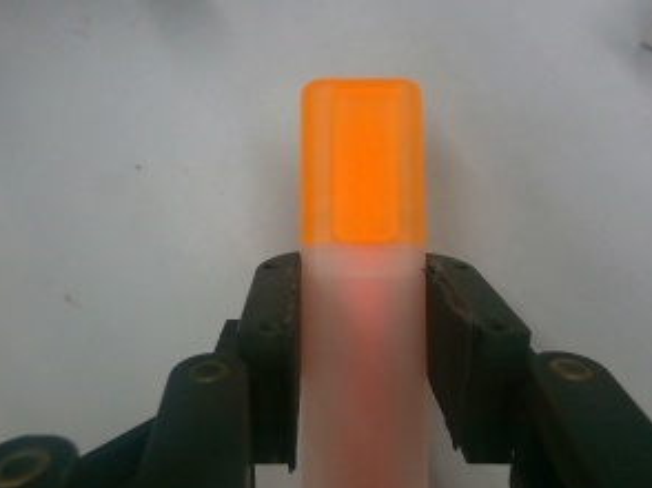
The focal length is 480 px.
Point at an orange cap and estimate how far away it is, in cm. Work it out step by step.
Position in the image: (362, 114)
Edges: (363, 80), (363, 242)
Size in the image = 242 - 80 = 162 px
Actual size: about 2.9 cm
Distance from the camera = focal length * actual size / size in the image = 480 * 2.9 / 162 = 8.6 cm
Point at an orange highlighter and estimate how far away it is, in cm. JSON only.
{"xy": [364, 475], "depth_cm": 8.3}
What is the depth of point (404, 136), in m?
0.09
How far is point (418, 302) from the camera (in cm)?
8.8
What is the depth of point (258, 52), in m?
0.14
